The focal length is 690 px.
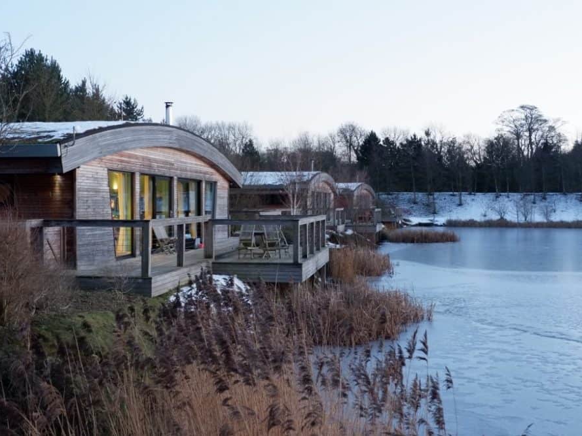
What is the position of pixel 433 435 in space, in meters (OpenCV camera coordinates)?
(1.01, 1.54, 4.86)

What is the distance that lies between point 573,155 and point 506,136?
22.1ft

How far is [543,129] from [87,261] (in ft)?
189

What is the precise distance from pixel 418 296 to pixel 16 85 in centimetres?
1596

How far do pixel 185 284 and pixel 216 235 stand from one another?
6.84 meters

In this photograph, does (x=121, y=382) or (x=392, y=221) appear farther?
(x=392, y=221)

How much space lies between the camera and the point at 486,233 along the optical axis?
40610 mm

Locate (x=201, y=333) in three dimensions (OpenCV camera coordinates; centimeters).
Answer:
(-62, 80, 473)

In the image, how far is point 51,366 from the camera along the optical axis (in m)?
4.34

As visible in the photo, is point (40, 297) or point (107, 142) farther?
point (107, 142)

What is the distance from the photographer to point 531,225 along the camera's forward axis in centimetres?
4645

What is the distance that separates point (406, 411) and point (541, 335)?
6168 mm

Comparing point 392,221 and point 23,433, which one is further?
point 392,221

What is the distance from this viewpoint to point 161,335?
4.60 meters

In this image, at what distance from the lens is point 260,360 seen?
13.9 feet

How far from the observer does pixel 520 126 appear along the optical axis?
204 feet

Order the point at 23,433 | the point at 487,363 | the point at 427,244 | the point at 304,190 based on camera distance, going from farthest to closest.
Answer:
1. the point at 427,244
2. the point at 304,190
3. the point at 487,363
4. the point at 23,433

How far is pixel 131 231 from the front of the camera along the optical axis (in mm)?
12038

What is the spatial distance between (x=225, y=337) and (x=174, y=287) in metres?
5.44

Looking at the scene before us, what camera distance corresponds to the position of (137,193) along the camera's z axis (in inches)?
480

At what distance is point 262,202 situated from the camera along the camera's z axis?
30690 mm

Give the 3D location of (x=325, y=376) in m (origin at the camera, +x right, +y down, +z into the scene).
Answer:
(0.23, 1.05, 4.54)

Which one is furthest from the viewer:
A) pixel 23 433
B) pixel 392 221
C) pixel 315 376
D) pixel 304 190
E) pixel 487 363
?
pixel 392 221
